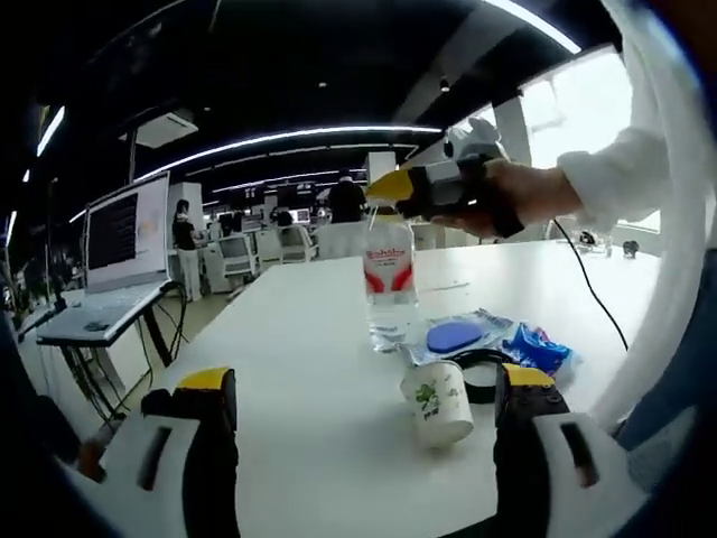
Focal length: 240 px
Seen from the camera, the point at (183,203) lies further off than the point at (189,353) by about 244 centimeters.
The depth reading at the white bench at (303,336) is 45 centimeters.
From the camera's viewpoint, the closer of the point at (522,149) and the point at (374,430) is the point at (374,430).
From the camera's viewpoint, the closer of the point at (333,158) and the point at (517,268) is the point at (517,268).
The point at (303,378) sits 32 centimeters from the camera.
